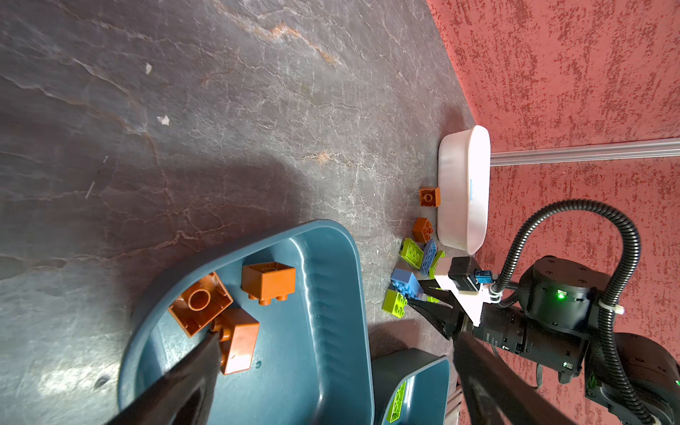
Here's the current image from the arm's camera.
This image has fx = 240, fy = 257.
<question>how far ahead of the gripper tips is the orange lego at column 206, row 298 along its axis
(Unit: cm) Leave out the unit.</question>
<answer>5.9</answer>
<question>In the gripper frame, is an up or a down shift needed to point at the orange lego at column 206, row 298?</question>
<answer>down</answer>
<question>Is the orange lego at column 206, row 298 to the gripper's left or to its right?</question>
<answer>left</answer>
